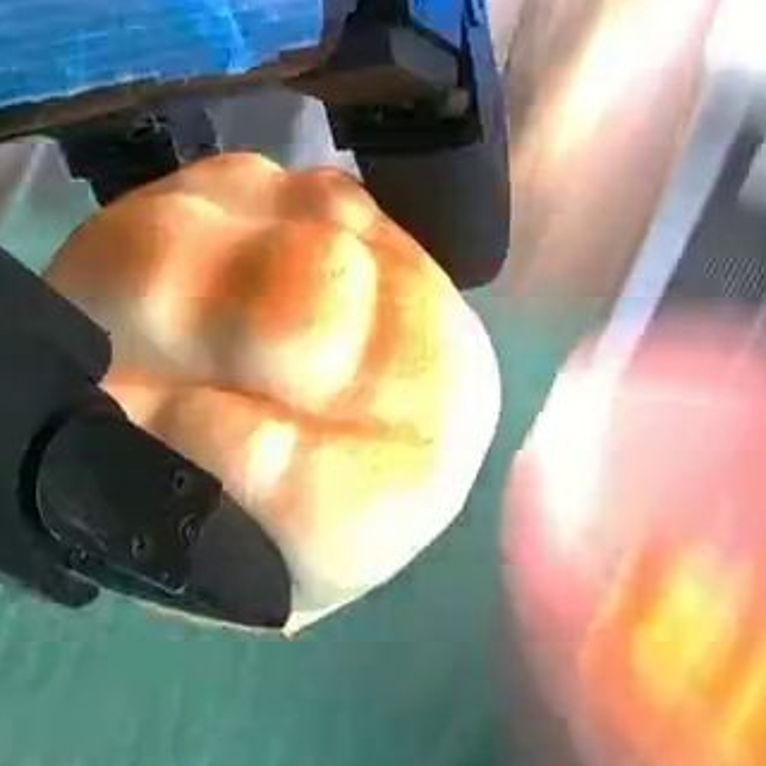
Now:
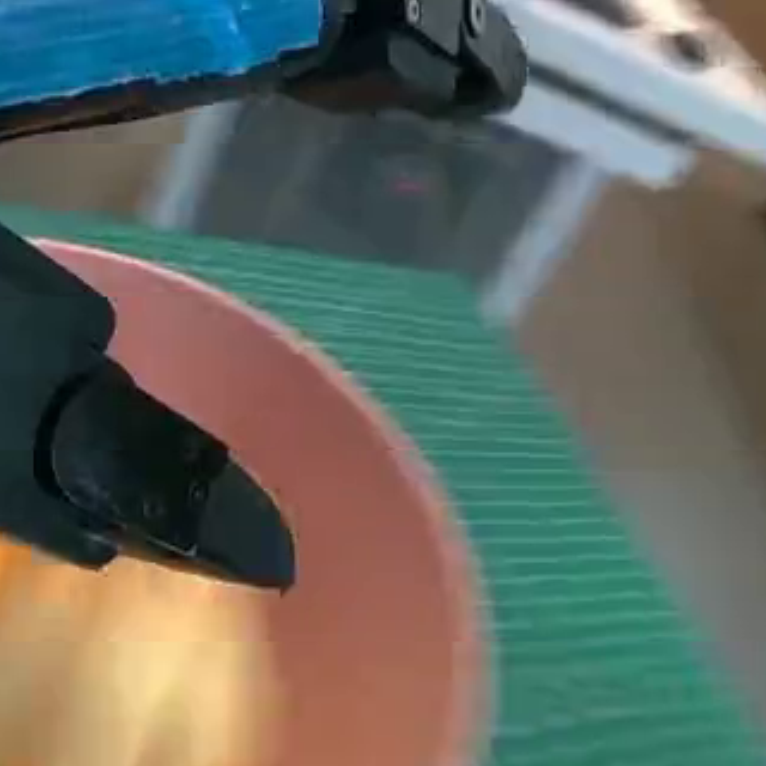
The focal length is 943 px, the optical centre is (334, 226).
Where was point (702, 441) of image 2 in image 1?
out of view
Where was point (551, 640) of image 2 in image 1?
out of view
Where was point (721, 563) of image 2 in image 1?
out of view
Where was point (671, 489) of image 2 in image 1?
out of view
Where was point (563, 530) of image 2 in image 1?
out of view
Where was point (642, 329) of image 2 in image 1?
out of view
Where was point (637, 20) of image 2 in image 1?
out of view
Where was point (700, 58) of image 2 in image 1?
out of view
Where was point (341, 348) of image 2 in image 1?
out of view
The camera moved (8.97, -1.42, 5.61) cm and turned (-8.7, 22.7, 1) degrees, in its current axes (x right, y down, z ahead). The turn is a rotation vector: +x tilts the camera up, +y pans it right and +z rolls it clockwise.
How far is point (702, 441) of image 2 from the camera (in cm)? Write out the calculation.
In image 1: out of view, so can't triangulate
Depth ≈ 200.7 cm
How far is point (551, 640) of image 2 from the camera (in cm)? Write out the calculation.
In image 1: out of view, so can't triangulate
Depth ≈ 35.7 cm
